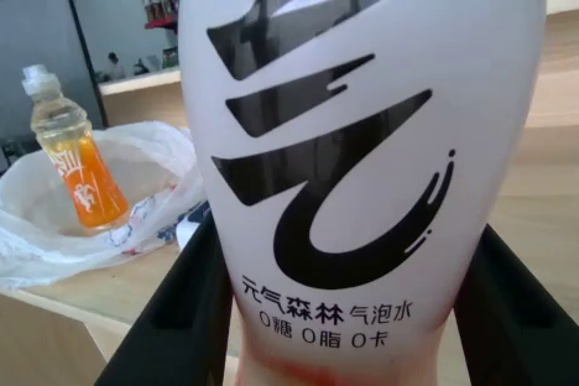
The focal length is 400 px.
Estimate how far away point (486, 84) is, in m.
0.063
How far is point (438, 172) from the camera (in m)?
0.069
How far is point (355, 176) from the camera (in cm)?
6.8
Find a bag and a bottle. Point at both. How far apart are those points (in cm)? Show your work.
Bag: at (41, 249), depth ≈ 48.7 cm
Bottle: at (60, 123), depth ≈ 51.7 cm
Offset in the image plane ≈ 16.2 cm
Depth offset = 51.7 - 48.7 = 3.0 cm
Straight-line distance = √(offset in the image plane² + depth offset²) = √(16.2² + 3.0²) = 16.5 cm
